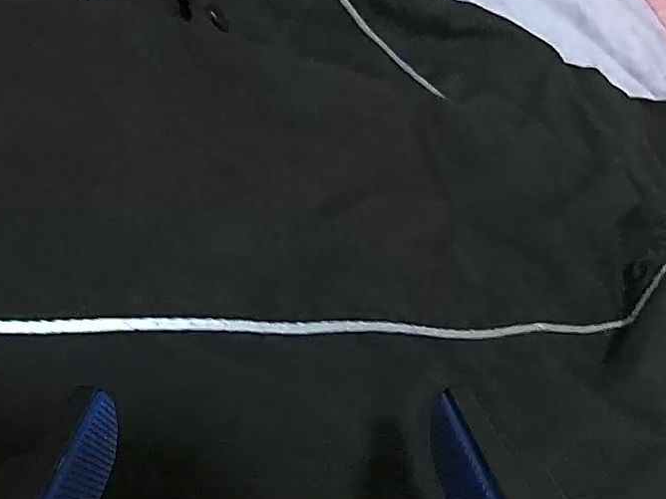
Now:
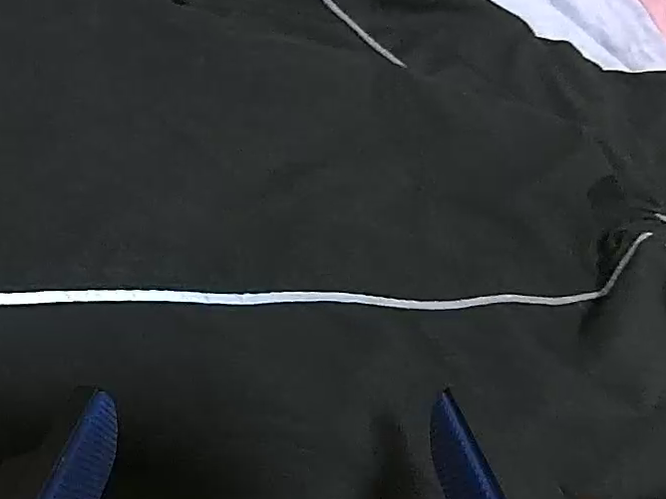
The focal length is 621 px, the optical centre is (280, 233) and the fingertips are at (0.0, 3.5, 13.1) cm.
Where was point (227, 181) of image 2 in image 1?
[270, 211]
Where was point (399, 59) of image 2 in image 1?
[434, 86]
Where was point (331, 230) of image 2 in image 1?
[368, 259]
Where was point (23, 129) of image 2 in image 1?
[71, 156]
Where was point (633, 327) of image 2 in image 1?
[656, 354]
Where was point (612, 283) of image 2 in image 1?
[638, 311]
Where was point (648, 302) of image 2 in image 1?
out of view
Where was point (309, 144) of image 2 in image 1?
[349, 173]
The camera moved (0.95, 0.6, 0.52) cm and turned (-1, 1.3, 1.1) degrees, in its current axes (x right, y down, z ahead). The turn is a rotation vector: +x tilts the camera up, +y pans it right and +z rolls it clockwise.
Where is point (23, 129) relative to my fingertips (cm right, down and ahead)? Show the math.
In image 1: (71, 156)
Lens distortion: too large to triangulate
Depth by eye ≈ 18.1 cm
Right of the camera ≈ -8.0 cm
Down from the camera ≈ -3.3 cm
Offset = (right, down, depth) − fingertips = (-8.0, -3.3, 18.1) − (0.0, 3.5, 13.1) = (-8.0, -6.8, 5.0) cm
Would the fingertips close on that exact spot? no
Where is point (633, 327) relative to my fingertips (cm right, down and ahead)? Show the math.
In image 1: (656, 354)
Lens distortion: too large to triangulate
Depth by eye ≈ 22.4 cm
Right of the camera ≈ 14.6 cm
Down from the camera ≈ 3.9 cm
Offset = (right, down, depth) − fingertips = (14.6, 3.9, 22.4) − (0.0, 3.5, 13.1) = (14.6, 0.4, 9.3) cm
Would the fingertips close on that exact spot? no
